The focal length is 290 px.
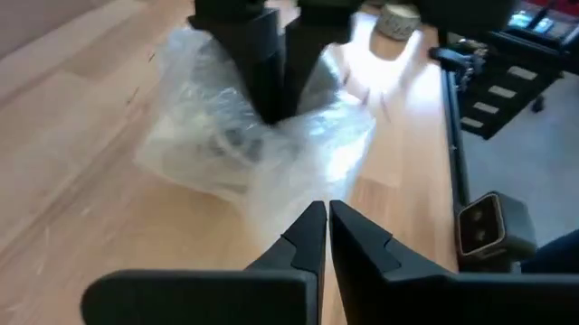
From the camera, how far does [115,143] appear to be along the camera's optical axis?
0.838ft

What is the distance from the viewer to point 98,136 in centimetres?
25.4

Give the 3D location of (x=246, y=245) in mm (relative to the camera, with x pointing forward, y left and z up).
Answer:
(232, 36, -63)

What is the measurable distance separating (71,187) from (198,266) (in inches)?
4.61

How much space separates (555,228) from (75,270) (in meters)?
1.707

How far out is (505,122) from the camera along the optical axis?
58.1cm

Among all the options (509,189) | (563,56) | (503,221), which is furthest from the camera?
(509,189)

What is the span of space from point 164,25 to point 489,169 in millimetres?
1546

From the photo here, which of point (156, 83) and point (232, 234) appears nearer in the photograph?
point (232, 234)

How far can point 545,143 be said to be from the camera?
5.503 ft

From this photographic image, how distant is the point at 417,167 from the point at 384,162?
3.8 cm

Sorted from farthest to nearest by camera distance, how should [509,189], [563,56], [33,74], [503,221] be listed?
[509,189], [563,56], [33,74], [503,221]

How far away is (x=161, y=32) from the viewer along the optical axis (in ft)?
1.198

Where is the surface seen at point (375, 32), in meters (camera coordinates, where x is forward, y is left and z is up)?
(0.487, -0.140, 0.224)

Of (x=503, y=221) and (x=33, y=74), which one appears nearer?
(x=503, y=221)

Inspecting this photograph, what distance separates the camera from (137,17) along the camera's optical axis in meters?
0.371

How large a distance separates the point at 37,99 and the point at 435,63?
518 mm

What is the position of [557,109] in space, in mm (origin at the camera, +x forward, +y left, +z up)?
(1978, -1814, 384)

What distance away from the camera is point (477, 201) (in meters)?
0.251

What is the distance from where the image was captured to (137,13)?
0.373m

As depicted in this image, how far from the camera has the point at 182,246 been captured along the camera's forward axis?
0.219m

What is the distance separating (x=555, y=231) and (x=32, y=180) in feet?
5.662

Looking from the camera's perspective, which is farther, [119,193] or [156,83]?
[156,83]
